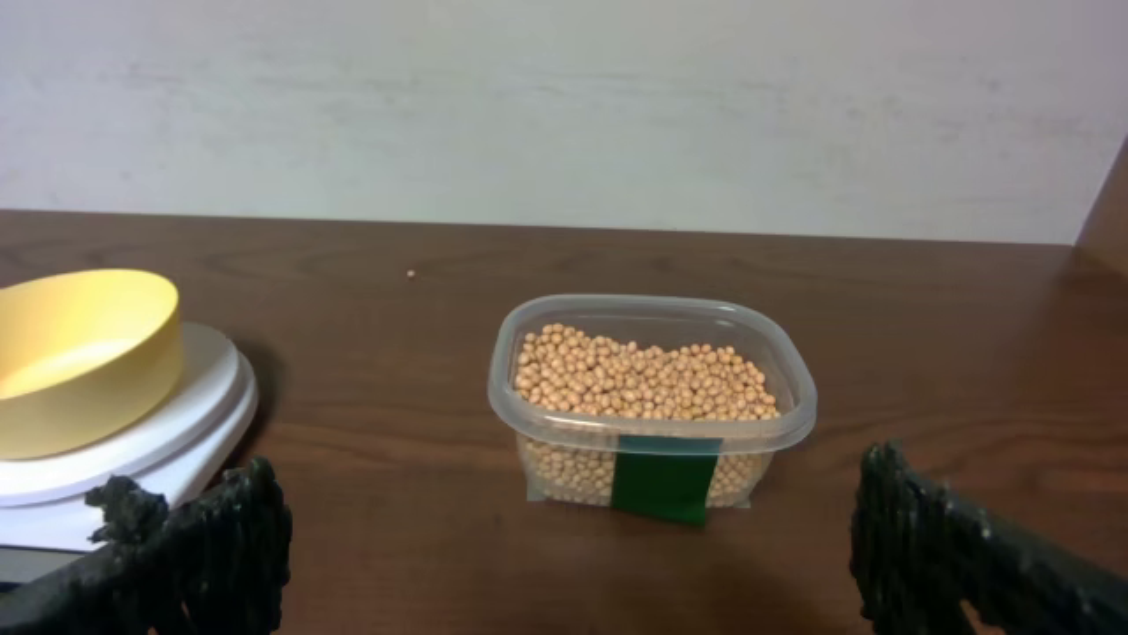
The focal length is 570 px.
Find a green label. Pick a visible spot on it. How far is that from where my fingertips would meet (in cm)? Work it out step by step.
Where the fingertips would meet: pixel (557, 524), depth ≈ 9.5 cm
Green label: pixel (660, 487), depth ≈ 27.8 cm
Forward = object depth - fingertip depth = 27.8 - 9.5 = 18.3 cm
Right of the fingertips ≈ 4.9 cm
Down from the fingertips ≈ 4.9 cm
Total distance = √(forward² + right² + down²) = √(18.3² + 4.9² + 4.9²) = 19.6 cm
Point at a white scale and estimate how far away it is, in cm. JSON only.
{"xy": [170, 450], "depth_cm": 28.7}
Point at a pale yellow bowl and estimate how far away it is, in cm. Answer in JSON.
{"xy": [67, 404], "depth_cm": 25.2}
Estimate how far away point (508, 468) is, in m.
0.322
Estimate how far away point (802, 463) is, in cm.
32.9
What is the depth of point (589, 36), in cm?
53.0
